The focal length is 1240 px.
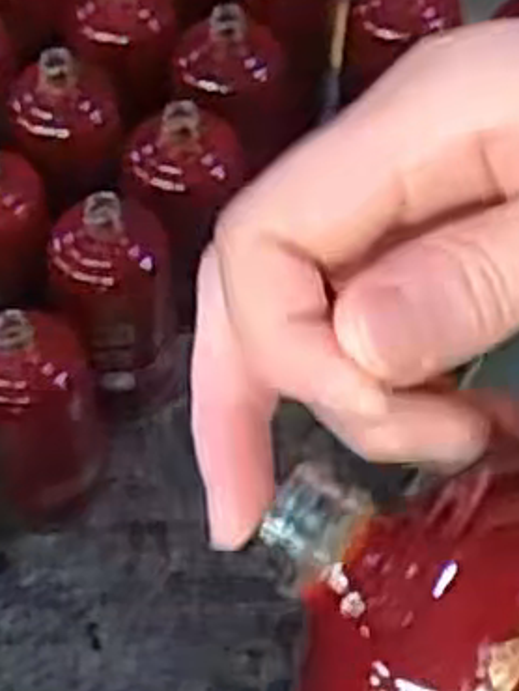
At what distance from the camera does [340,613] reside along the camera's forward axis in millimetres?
233

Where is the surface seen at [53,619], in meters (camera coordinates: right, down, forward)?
(-0.141, 0.187, 0.834)

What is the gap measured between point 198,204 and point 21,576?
0.932ft

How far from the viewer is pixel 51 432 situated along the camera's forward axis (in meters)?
0.889

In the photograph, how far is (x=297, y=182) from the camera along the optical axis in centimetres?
22.2

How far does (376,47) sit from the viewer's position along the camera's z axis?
95.9 centimetres

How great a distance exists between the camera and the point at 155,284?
83.7 centimetres

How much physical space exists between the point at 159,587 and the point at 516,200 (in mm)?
662

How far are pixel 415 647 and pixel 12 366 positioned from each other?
0.563 m

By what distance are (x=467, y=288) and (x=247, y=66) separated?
0.716 m

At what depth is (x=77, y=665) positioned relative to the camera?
2.670 feet

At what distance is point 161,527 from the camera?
0.868 m

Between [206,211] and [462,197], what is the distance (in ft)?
2.105

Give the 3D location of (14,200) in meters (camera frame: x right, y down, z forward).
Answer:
(-0.165, -0.097, 0.842)

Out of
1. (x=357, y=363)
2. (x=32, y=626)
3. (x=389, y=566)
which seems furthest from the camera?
(x=32, y=626)

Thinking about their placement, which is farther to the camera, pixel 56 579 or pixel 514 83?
pixel 56 579

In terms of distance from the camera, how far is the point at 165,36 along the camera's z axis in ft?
3.144

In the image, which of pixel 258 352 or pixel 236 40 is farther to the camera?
pixel 236 40

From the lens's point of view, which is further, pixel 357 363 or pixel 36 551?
pixel 36 551

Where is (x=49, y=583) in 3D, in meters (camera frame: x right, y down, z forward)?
(-0.146, 0.165, 0.848)

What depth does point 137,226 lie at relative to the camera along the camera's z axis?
822 millimetres

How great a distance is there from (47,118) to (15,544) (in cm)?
30.1

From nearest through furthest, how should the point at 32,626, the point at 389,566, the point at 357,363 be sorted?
the point at 357,363 → the point at 389,566 → the point at 32,626
